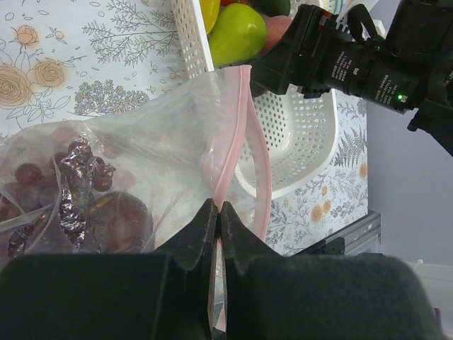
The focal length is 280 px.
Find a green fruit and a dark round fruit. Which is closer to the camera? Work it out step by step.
Green fruit: pixel (238, 35), depth ≈ 36.5 cm
Dark round fruit: pixel (29, 173), depth ≈ 27.8 cm
Depths: 27.8 < 36.5
Closer: dark round fruit
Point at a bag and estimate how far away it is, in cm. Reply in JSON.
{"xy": [112, 183], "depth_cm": 31.2}
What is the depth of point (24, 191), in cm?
27.3
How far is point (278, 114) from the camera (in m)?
0.497
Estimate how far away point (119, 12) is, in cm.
32.9
